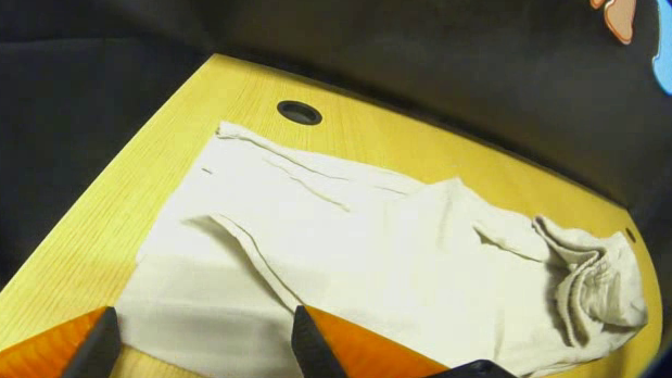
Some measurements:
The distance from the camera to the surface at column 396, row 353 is 10.4 cm.
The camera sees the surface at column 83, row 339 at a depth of 7.9 cm.
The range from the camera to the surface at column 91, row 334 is 8.4 cm.
